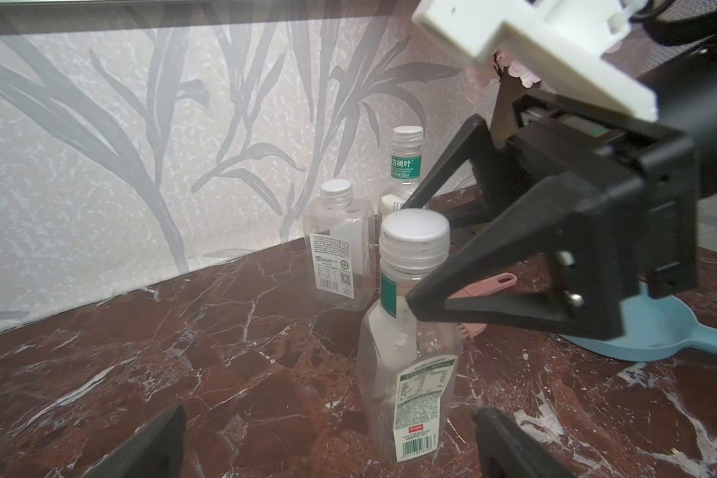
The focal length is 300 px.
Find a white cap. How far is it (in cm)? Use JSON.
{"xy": [415, 230], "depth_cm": 16.8}
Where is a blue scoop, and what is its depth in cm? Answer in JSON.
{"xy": [663, 328], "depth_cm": 33.9}
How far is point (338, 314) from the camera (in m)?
0.415
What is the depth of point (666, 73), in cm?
12.1
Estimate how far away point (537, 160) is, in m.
0.130
